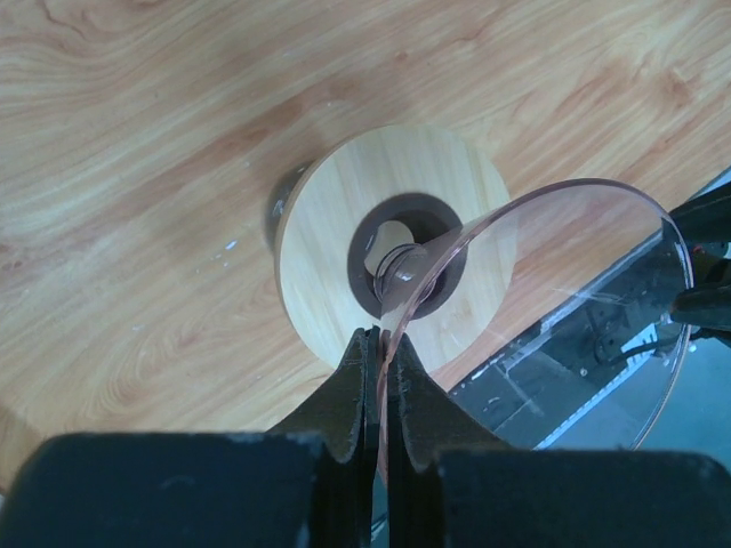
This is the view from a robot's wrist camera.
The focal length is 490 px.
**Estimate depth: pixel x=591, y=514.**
29 mm

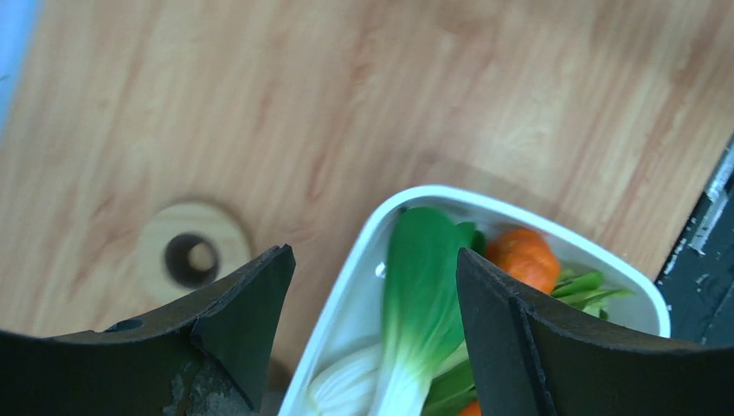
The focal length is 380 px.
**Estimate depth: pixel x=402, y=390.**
318 mm

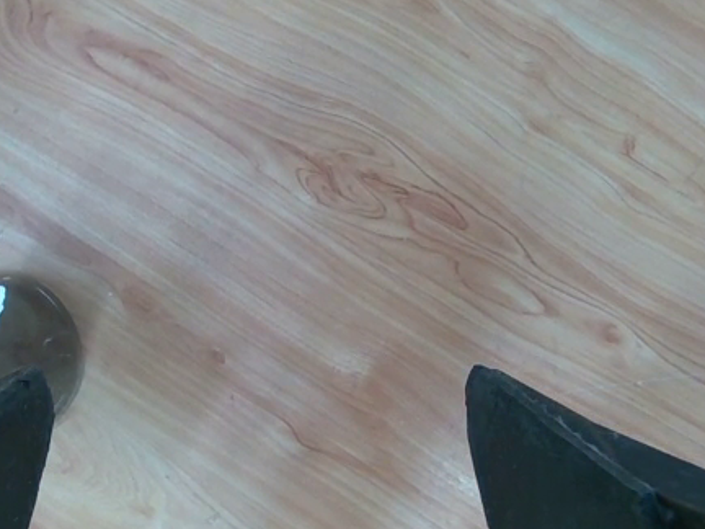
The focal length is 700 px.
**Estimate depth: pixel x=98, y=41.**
343 mm

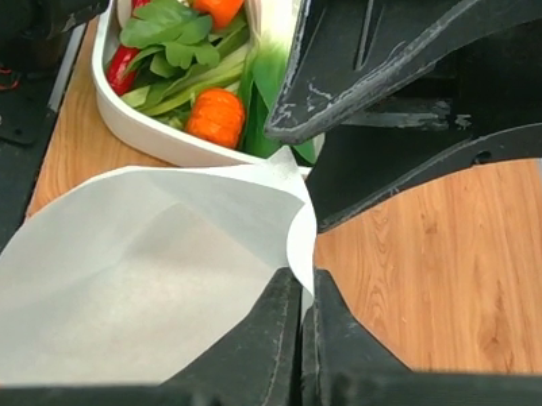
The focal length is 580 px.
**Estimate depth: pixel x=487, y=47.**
220 mm

